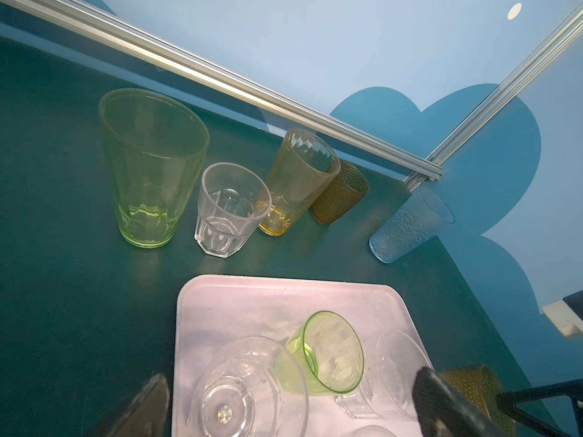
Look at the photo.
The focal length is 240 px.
| depth at the point at 32,152 | 27.6 centimetres. |
| depth at the point at 16,28 | 34.9 centimetres. |
| depth at the point at 566,371 | 47.6 centimetres. |
| depth at the point at 499,137 | 64.0 centimetres. |
| depth at the point at 20,358 | 18.2 centimetres. |
| depth at the point at 8,189 | 24.3 centimetres. |
| lens-to-point at 571,171 distance | 52.5 centimetres. |
| true distance the point at 8,189 to the point at 499,137 | 92.1 centimetres. |
